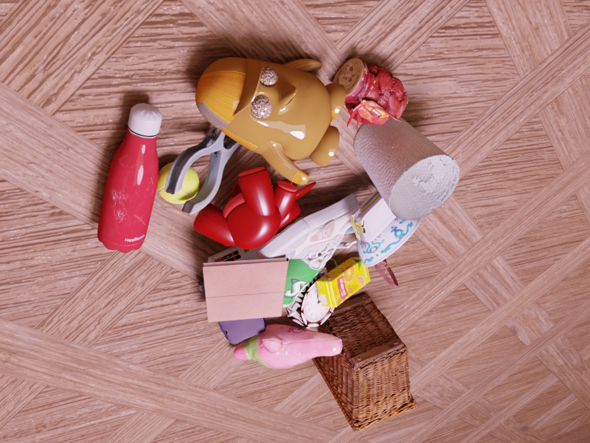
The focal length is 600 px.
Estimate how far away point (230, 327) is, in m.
1.162
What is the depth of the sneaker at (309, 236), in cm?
107.6
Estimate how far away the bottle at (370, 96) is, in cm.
96.4
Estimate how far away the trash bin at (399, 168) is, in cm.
104.1
